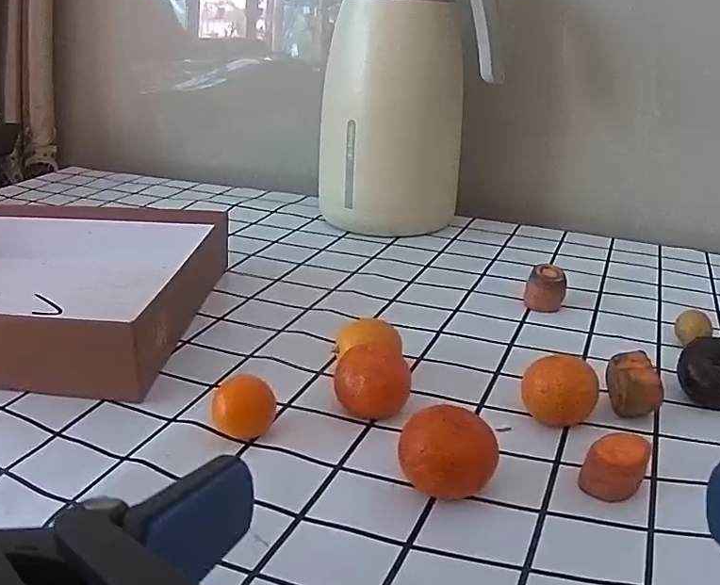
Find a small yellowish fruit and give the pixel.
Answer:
(694, 325)

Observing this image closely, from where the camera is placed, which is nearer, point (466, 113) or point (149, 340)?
point (149, 340)

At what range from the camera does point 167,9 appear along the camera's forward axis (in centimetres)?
81.9

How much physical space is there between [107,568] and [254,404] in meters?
0.253

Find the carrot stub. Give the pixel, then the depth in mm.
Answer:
(615, 466), 278 mm

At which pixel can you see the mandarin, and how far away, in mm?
(449, 450), 280 mm

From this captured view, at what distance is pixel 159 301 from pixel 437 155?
325mm

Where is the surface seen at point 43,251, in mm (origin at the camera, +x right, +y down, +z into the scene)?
(-269, -34, 553)

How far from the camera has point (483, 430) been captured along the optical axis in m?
0.289

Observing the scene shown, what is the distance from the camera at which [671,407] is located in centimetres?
35.8

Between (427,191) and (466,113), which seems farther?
(466,113)

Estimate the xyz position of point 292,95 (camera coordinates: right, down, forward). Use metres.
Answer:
(-0.081, -0.223, 0.785)

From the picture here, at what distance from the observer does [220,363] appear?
40.8cm

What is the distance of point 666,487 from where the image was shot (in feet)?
0.958

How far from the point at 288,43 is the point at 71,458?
58.2 cm

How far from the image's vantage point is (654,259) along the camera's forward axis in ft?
1.966

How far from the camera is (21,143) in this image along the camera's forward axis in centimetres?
91.5

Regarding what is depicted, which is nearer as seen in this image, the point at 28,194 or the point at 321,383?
the point at 321,383

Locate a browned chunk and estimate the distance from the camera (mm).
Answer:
(634, 384), 337 mm

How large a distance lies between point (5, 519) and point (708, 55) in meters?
0.670

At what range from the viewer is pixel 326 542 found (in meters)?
0.265

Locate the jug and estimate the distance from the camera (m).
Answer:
(397, 92), 0.593 m
